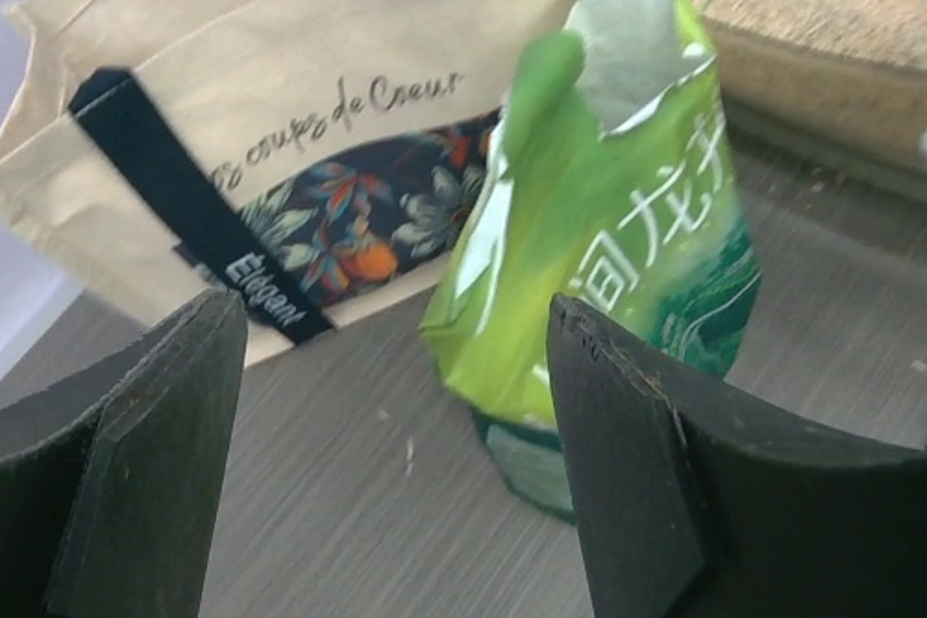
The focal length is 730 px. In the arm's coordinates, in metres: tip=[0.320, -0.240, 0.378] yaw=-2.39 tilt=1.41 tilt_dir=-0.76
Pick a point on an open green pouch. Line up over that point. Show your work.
Open green pouch: pixel (613, 234)
Where the gripper would land: (577, 524)
Offset right in the image ~ 0.047 m
Offset up in the image ~ 0.093 m
Image right, in the arm's axes = (cos(yaw), sin(yaw)) = (cos(-2.39), sin(-2.39)) = (-0.731, -0.683)
Image up, in the arm's axes = (-sin(yaw), cos(yaw)) = (0.683, -0.731)
Move = offset right * image right + offset up * image up = 0.047 * (-0.731, -0.683) + 0.093 * (0.683, -0.731) = (0.029, -0.100) m
Goal = tip + move = (0.320, -0.240) + (0.029, -0.100) = (0.349, -0.340) m
Distance to move = sqrt(0.029**2 + (-0.100)**2) = 0.104 m
Lined up before moving (within 0.02 m)? 0.104 >= 0.02, so no
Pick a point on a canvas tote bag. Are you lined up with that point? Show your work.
Canvas tote bag: pixel (335, 87)
Where the gripper would land: (577, 524)
Offset right in the image ~ -0.088 m
Offset up in the image ~ 0.206 m
Image right, in the arm's axes = (cos(yaw), sin(yaw)) = (cos(-2.39), sin(-2.39)) = (-0.731, -0.683)
Image up, in the arm's axes = (-sin(yaw), cos(yaw)) = (0.683, -0.731)
Move = offset right * image right + offset up * image up = -0.088 * (-0.731, -0.683) + 0.206 * (0.683, -0.731) = (0.205, -0.090) m
Goal = tip + move = (0.320, -0.240) + (0.205, -0.090) = (0.525, -0.330) m
Distance to move = sqrt(0.205**2 + (-0.090)**2) = 0.224 m
Lined up (within 0.02 m)? 0.224 >= 0.02, so no
